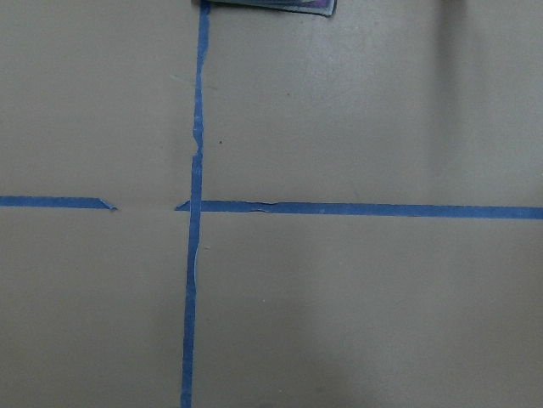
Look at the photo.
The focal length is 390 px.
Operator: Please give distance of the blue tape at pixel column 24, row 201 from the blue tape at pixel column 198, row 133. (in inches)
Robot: ~6.9 inches
